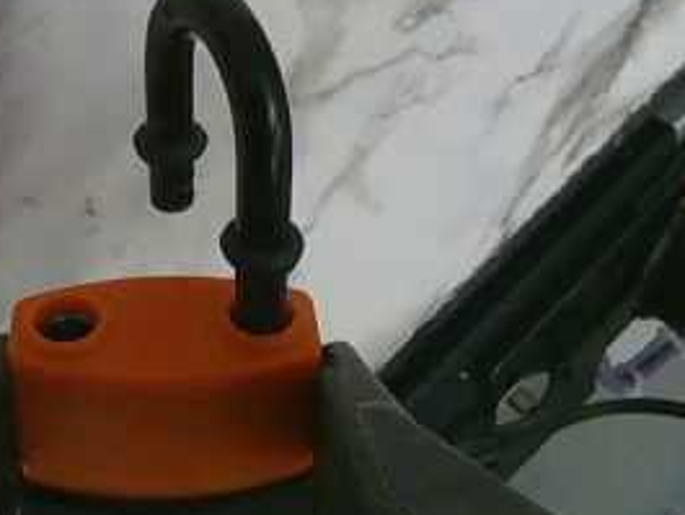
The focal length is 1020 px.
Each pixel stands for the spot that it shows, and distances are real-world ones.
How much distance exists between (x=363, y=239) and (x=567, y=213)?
10.6 cm

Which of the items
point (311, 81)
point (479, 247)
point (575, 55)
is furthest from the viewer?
point (479, 247)

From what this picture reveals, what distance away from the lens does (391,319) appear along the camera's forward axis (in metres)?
0.305

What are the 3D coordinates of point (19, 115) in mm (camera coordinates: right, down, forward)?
(-55, -24, 168)

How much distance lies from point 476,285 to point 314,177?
110 mm

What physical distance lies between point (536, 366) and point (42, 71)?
253 millimetres

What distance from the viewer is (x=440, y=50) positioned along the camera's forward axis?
0.245 meters

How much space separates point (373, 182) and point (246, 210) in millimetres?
135

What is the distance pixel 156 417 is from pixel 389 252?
0.519ft

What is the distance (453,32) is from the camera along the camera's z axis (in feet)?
0.802

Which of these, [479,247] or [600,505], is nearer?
[479,247]

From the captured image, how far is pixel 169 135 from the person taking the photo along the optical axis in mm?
130

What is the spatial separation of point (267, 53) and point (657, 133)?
0.271 meters

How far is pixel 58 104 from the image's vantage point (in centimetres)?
17.3

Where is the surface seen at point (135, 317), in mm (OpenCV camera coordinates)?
(-28, 8, 135)

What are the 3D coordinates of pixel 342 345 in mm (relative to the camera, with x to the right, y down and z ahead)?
(0, 12, 140)

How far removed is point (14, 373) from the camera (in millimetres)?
128

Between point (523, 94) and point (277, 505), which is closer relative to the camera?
point (277, 505)

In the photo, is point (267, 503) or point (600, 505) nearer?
point (267, 503)

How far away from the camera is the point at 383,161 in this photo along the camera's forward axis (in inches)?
10.03

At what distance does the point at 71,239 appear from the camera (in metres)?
0.193

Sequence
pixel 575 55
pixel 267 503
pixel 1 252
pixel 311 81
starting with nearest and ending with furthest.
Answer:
pixel 267 503 → pixel 1 252 → pixel 311 81 → pixel 575 55

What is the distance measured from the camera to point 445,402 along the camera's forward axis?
0.356 m
